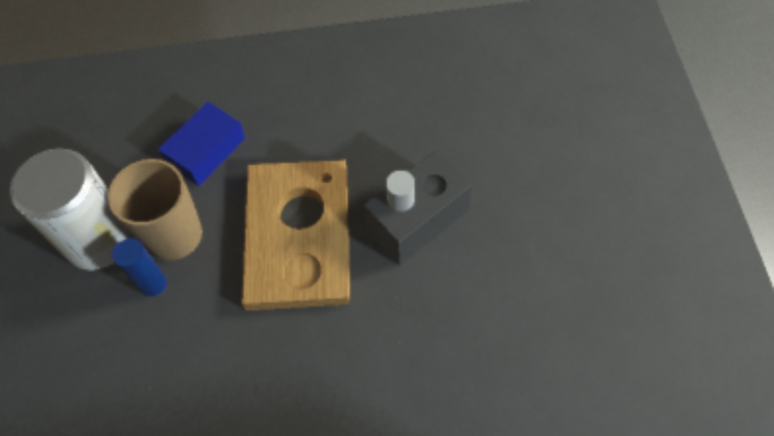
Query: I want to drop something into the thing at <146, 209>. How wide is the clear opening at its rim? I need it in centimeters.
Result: Roughly 5.9 centimetres.
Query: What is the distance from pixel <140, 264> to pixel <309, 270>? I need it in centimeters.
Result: Roughly 14.9 centimetres.
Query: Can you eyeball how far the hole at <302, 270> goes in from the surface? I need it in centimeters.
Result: Roughly 0.5 centimetres.
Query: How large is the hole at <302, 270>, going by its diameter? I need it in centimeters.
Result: Roughly 3.6 centimetres.
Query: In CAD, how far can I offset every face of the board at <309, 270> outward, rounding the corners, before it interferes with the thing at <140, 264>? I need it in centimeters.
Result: Roughly 7.5 centimetres.
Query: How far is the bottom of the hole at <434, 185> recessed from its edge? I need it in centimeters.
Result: Roughly 0.6 centimetres.
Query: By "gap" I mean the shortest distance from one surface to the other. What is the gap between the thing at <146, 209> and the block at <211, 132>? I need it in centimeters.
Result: Roughly 2.6 centimetres.
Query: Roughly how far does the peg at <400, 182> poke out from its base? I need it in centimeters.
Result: Roughly 3.3 centimetres.
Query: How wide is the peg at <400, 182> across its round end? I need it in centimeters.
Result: Roughly 2.5 centimetres.
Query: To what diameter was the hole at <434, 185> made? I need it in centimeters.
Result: Roughly 2.3 centimetres.
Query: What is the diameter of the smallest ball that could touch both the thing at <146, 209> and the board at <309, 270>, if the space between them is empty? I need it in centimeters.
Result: Roughly 4.4 centimetres.
